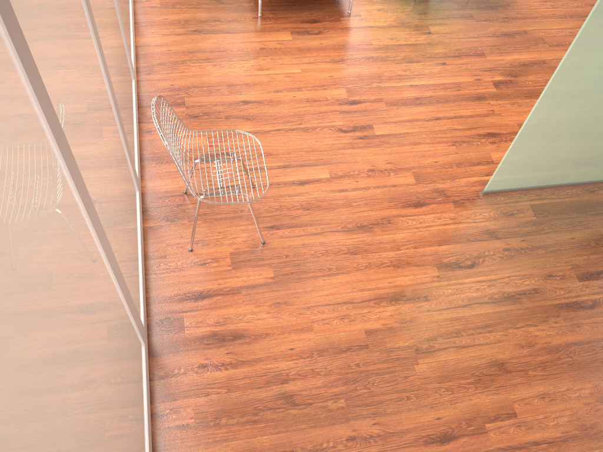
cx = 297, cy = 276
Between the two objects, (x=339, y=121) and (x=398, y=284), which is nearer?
(x=398, y=284)

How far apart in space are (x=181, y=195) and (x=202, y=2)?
6.85 ft

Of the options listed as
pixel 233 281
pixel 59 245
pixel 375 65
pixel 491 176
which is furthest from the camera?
pixel 375 65

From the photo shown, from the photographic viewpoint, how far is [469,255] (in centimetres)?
329

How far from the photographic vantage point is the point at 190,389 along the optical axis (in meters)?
2.71

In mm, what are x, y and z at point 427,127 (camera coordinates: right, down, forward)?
(960, -1104, 3848)

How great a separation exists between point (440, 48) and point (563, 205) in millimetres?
1735

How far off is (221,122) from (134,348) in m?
1.94

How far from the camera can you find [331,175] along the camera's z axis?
3534mm

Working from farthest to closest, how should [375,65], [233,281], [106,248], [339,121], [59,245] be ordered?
[375,65] > [339,121] > [233,281] > [106,248] > [59,245]

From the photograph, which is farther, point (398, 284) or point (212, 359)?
point (398, 284)

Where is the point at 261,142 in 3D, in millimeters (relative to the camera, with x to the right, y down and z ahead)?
(-251, -941, 3640)

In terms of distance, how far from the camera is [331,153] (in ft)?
11.9

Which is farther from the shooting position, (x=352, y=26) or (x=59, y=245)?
(x=352, y=26)

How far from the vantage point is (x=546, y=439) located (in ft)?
8.96

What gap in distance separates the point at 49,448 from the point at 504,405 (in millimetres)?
2376

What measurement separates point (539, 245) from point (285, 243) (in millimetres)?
1649

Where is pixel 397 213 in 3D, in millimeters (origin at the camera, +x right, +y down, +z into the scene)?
(658, -415, 3417)

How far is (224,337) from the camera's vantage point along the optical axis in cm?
287

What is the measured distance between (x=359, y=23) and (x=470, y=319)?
2.82 meters

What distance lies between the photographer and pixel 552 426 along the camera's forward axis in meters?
2.77

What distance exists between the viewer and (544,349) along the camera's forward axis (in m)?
3.00

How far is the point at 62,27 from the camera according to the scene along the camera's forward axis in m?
1.71
